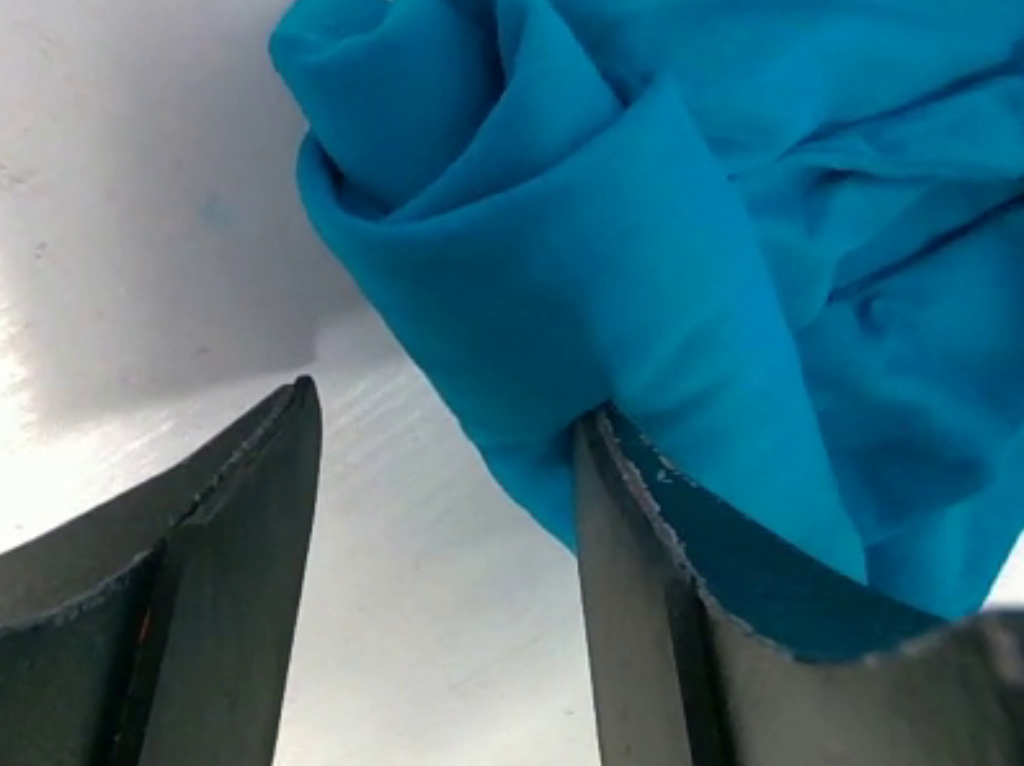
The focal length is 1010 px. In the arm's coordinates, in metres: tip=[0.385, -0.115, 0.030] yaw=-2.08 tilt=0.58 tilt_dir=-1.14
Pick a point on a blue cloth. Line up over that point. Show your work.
Blue cloth: pixel (852, 132)
Where the gripper would land: (443, 412)
Gap right in the image ~ 0.077 m
Gap up in the image ~ 0.032 m
Image right, in the arm's axes = (cos(yaw), sin(yaw)) = (cos(-2.08), sin(-2.08)) = (-0.487, -0.873)
Image up, in the arm's axes = (-sin(yaw), cos(yaw)) = (0.873, -0.487)
Move = gap right * image right + gap up * image up = 0.077 * (-0.487, -0.873) + 0.032 * (0.873, -0.487) = (-0.010, -0.083) m
Target = tip + move = (0.385, -0.115) + (-0.010, -0.083) = (0.375, -0.198) m
Distance to move = sqrt((-0.010)**2 + (-0.083)**2) = 0.084 m
Already lined up (within 0.02 m)? 0.084 >= 0.02, so no
